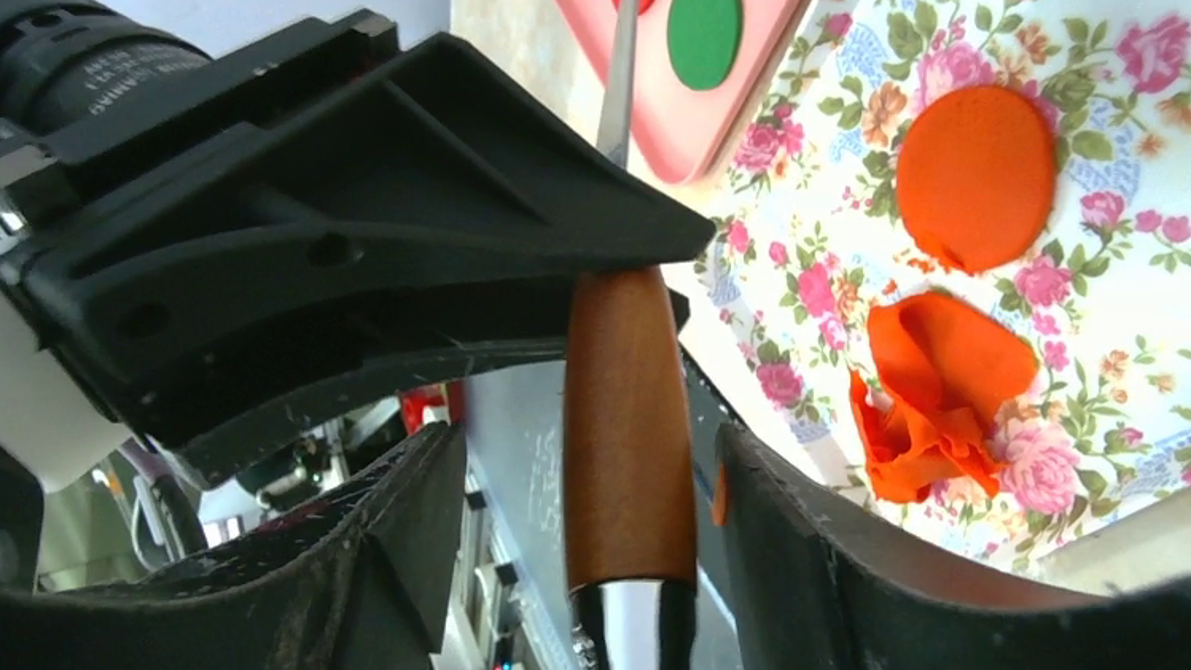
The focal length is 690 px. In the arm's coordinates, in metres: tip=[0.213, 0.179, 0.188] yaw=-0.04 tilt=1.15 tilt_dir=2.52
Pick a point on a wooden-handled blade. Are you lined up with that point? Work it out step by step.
Wooden-handled blade: pixel (631, 537)
Going straight down, the gripper lands at: (1054, 318)
Gap right in the picture ≈ 0.037 m (measured parallel to the ground, though from here the point appears left of the landing spot)
Gap up in the picture ≈ 0.000 m
Picture right, in the arm's axes = (cos(yaw), sin(yaw)) = (cos(-0.04), sin(-0.04)) = (0.999, -0.040)
Picture up, in the arm's axes = (-sin(yaw), cos(yaw)) = (0.040, 0.999)
Move = gap right × picture right + gap up × picture up = 0.037 × (0.999, -0.040) + 0.000 × (0.040, 0.999) = (0.037, -0.001) m
Target = tip + move = (0.213, 0.179) + (0.037, -0.001) = (0.250, 0.178) m
Length of the move = √(0.037² + (-0.001)²) = 0.037 m
Lined up (within 0.02 m)? 0.037 ≥ 0.02, so no
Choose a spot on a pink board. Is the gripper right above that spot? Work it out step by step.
Pink board: pixel (682, 118)
Going straight down, the gripper lands at: (1054, 318)
Gap right in the picture ≈ -0.224 m
Gap up in the picture ≈ 0.056 m
Picture right, in the arm's axes = (cos(yaw), sin(yaw)) = (cos(-0.04), sin(-0.04)) = (0.999, -0.040)
Picture up, in the arm's axes = (-sin(yaw), cos(yaw)) = (0.040, 0.999)
Move = gap right × picture right + gap up × picture up = -0.224 × (0.999, -0.040) + 0.056 × (0.040, 0.999) = (-0.222, 0.065) m
Target = tip + move = (0.213, 0.179) + (-0.222, 0.065) = (-0.009, 0.244) m
Length of the move = √((-0.222)² + 0.065²) = 0.231 m
Lined up (within 0.02 m)? 0.231 ≥ 0.02, so no
